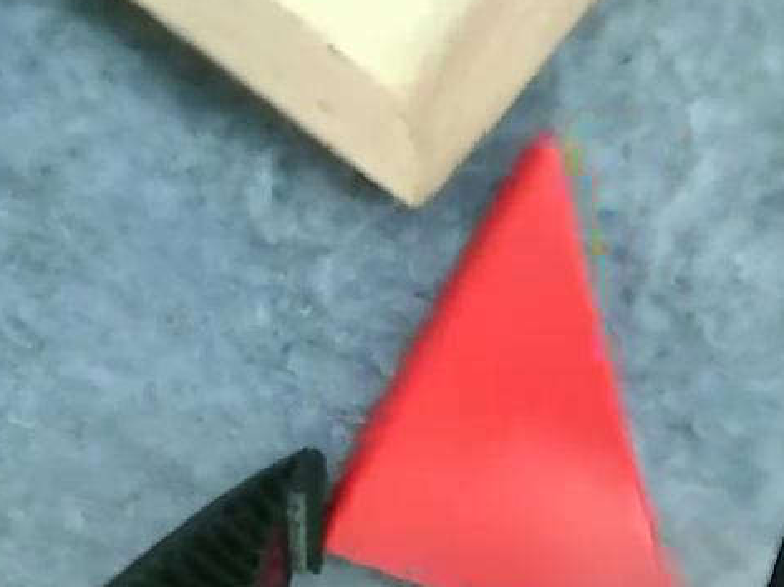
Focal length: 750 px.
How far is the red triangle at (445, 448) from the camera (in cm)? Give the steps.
Actual span ≈ 4.1 cm
Opposite edges: (347, 475), (619, 403)
Span in pixels = sqrt((619 - 347)^2 + (475 - 403)^2) = 281 px
Depth = focal length * actual span / span in pixels = 750 * 4.1 / 281 = 10.9 cm
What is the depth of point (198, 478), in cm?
11.7
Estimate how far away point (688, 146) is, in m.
0.096
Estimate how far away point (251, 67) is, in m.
0.084
